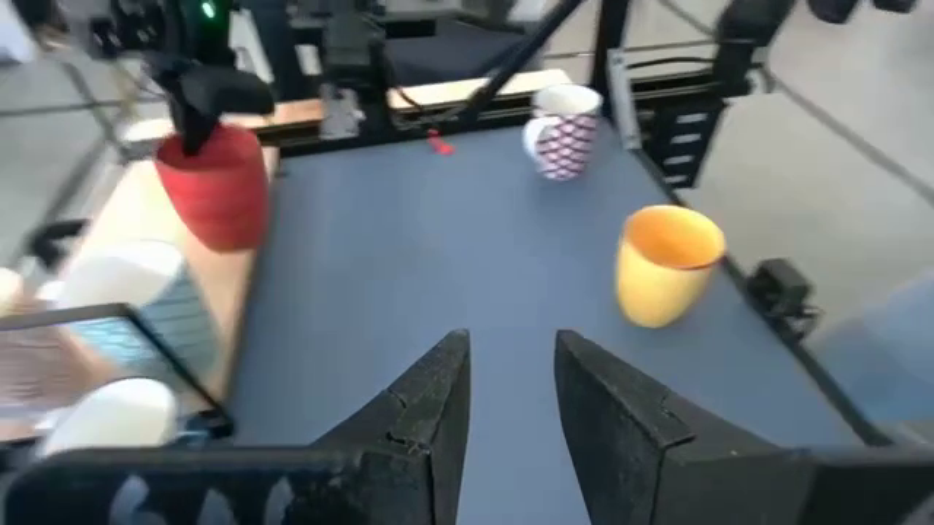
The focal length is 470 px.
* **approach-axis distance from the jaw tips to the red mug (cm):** 33.4
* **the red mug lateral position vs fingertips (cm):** 24.6 to the left
